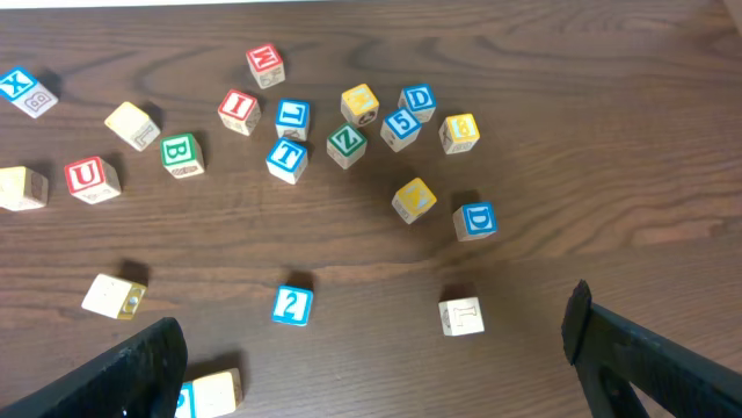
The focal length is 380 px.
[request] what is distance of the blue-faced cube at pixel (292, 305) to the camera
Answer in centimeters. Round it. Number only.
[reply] 32
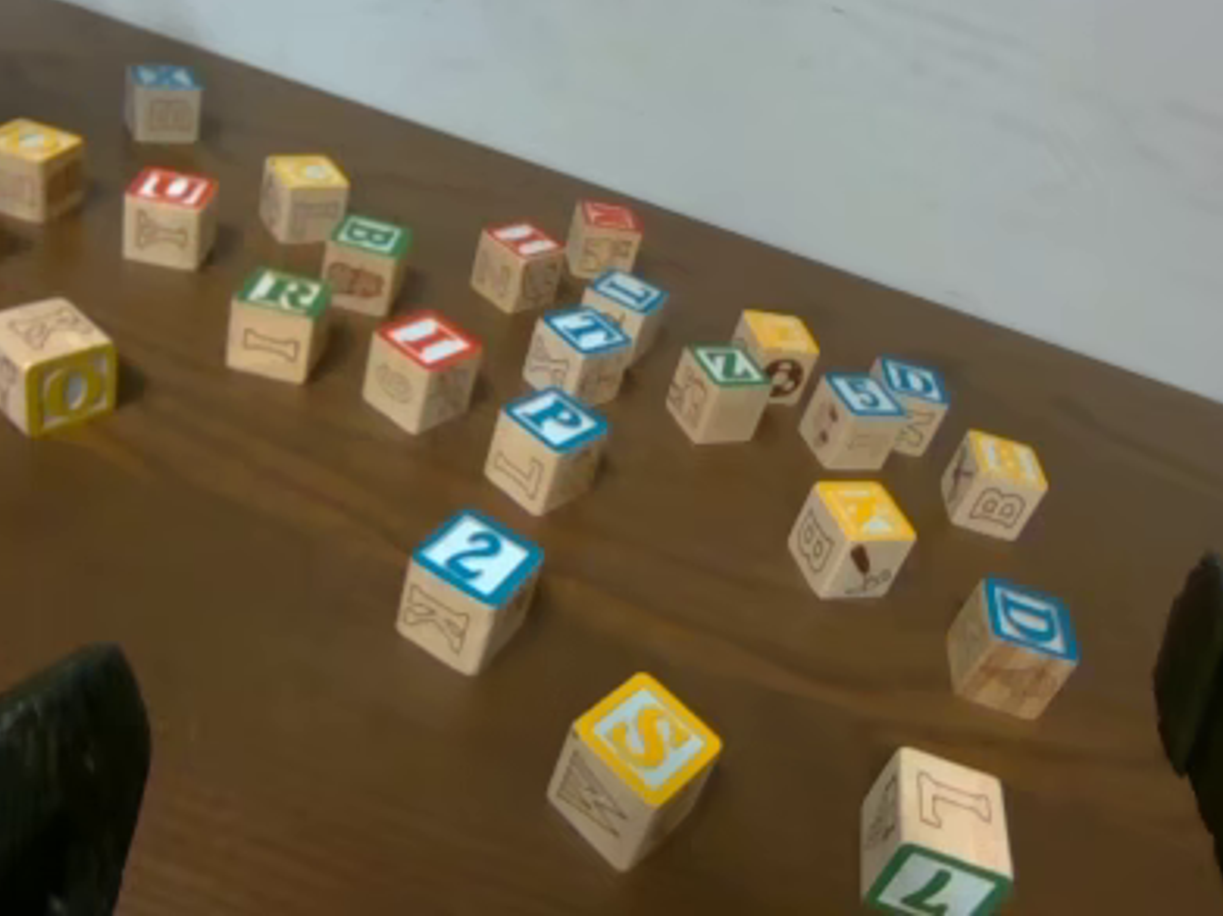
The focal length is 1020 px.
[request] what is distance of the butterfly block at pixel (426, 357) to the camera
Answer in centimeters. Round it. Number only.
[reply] 37
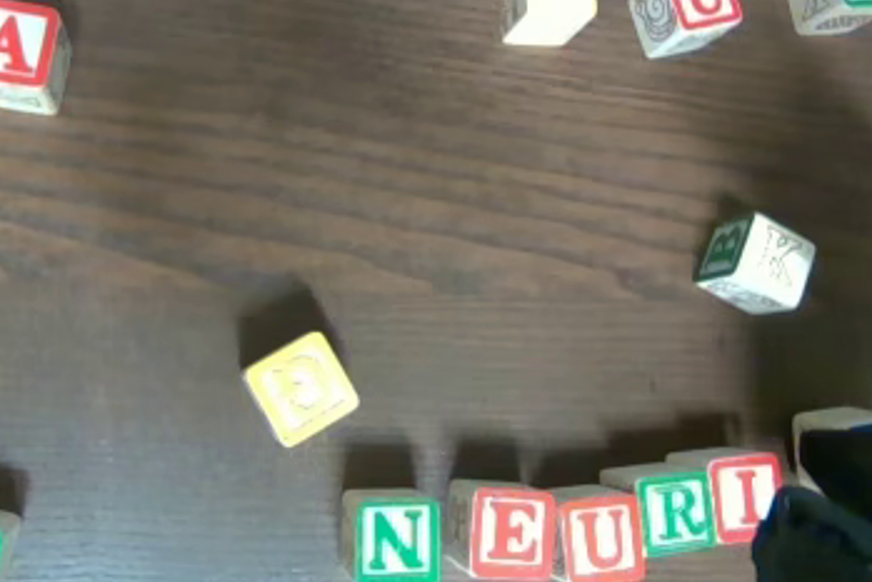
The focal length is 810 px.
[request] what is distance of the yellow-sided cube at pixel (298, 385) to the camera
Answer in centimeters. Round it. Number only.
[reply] 28
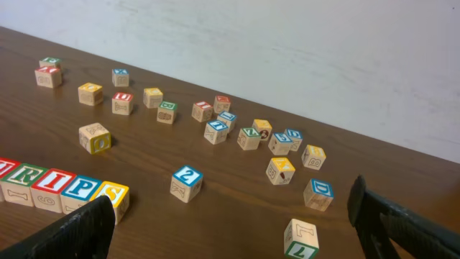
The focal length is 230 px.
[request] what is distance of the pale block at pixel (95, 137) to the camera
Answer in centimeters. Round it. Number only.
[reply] 32
